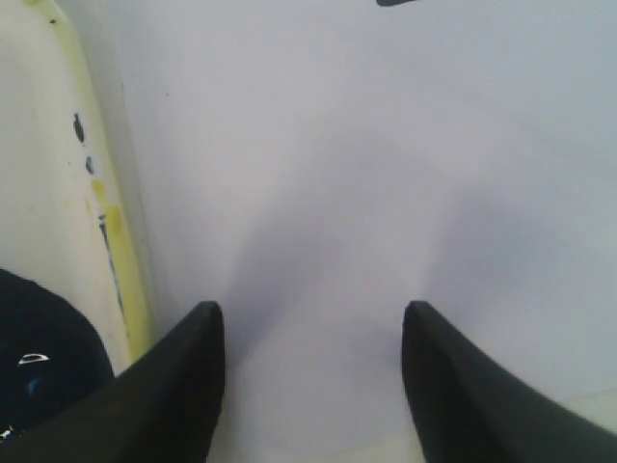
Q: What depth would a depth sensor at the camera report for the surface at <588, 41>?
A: 0.144 m
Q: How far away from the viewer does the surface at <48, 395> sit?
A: 0.124 m
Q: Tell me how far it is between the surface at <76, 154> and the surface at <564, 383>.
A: 0.144 m
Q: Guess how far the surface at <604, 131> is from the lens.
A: 0.139 m
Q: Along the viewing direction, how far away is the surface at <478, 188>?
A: 0.137 m
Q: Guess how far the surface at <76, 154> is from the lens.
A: 0.128 m
